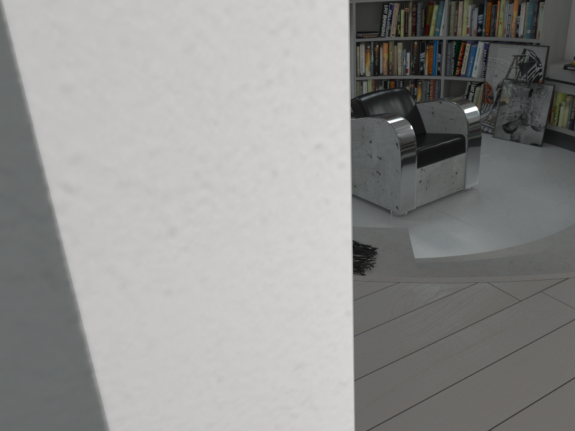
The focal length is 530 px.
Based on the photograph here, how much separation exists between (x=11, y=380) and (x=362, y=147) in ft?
11.6

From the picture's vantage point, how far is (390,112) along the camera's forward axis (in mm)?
3914

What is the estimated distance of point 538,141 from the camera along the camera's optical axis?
476 centimetres

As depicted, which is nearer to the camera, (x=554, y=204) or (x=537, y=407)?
(x=537, y=407)

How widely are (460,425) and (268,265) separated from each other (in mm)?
954

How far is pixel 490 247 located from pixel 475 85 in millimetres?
2653

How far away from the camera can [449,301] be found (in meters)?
1.48

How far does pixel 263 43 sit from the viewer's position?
0.84 ft

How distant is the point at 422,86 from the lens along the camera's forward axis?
5545 millimetres

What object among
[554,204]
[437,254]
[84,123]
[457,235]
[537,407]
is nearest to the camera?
[84,123]

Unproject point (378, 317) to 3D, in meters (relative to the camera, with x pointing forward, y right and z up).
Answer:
(1.44, 0.24, -0.27)

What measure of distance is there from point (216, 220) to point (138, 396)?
104 mm

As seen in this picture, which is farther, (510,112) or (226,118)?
(510,112)

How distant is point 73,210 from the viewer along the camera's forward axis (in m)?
0.24

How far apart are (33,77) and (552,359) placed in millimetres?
1319

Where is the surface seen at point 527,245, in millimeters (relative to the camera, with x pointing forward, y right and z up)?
(2791, 1260, -159)

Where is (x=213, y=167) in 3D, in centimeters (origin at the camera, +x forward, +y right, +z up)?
(27, -4, 2)

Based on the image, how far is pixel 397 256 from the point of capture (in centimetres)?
208

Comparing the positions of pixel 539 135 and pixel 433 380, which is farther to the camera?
pixel 539 135

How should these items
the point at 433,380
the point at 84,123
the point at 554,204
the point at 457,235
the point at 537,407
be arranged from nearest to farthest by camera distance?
1. the point at 84,123
2. the point at 537,407
3. the point at 433,380
4. the point at 457,235
5. the point at 554,204

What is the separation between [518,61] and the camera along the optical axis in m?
4.80

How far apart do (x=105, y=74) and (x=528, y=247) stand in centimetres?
289

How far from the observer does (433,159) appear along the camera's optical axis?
3.60 m
